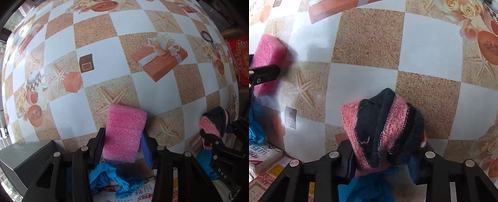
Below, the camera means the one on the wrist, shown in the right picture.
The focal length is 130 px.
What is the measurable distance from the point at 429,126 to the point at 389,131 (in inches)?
2.47

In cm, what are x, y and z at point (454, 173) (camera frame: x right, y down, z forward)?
(4.7, 4.5, 6.2)

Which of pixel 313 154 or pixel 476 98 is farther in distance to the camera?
pixel 313 154

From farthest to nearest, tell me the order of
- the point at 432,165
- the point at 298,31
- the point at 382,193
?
1. the point at 298,31
2. the point at 382,193
3. the point at 432,165

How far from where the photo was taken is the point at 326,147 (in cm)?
13.8

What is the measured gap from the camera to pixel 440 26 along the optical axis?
0.11 m

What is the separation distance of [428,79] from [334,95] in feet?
0.30

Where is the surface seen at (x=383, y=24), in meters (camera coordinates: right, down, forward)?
(0.008, -0.075, 0.115)

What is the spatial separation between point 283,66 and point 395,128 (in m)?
0.14

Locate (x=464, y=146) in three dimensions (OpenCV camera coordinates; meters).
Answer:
(0.104, 0.054, 0.123)

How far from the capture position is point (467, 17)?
10.2cm

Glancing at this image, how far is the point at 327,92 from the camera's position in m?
0.13

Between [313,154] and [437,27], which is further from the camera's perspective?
[313,154]

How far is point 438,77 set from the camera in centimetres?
11.6

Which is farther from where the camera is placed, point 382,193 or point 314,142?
point 314,142

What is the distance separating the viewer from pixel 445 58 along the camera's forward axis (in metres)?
0.11

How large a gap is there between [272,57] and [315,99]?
0.07 meters

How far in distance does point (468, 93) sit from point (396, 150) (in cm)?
9.7

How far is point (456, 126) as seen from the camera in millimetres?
121

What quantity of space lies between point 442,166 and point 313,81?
0.441ft

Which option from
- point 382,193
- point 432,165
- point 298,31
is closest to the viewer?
point 432,165

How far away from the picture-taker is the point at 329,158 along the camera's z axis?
77mm

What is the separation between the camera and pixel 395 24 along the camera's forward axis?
4.49 inches
